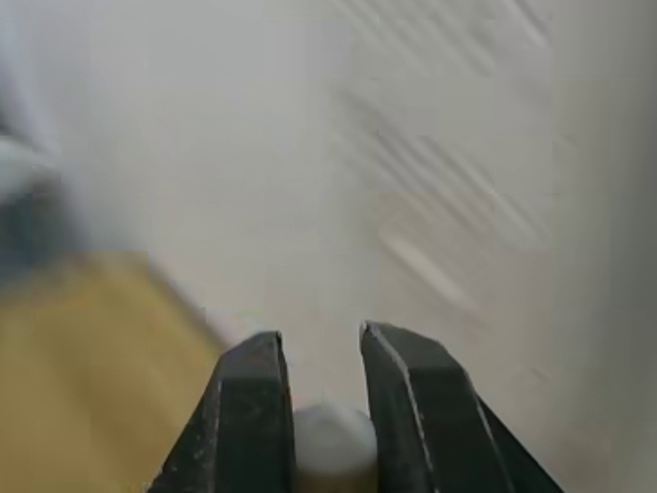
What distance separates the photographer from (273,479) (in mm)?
65

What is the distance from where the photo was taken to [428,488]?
6.6 centimetres

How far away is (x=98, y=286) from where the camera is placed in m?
0.72

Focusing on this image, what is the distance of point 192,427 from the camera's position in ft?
0.24

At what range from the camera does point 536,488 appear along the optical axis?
0.222ft

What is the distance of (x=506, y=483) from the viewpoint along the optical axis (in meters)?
0.07

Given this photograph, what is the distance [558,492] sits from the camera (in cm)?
6.8
